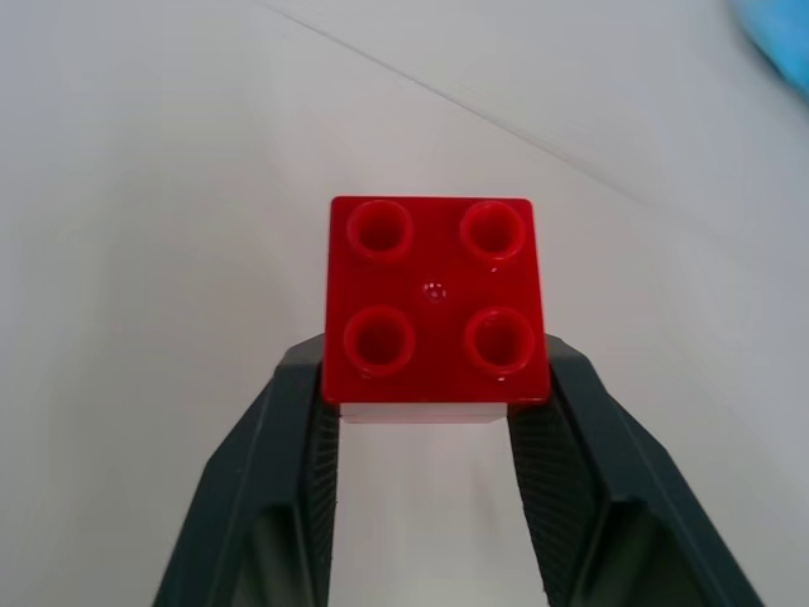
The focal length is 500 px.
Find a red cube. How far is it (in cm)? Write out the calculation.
Position in the image: (434, 300)
Endpoints: (328, 299), (540, 299)
Size in the image = 540 − 328 = 212 px
Real size ≈ 3.1 cm
Depth = focal length × real size ÷ size in the image = 500 × 3.1 ÷ 212 = 7.3 cm
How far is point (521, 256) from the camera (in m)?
0.075
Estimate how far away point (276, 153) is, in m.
0.190
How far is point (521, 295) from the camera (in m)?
0.074
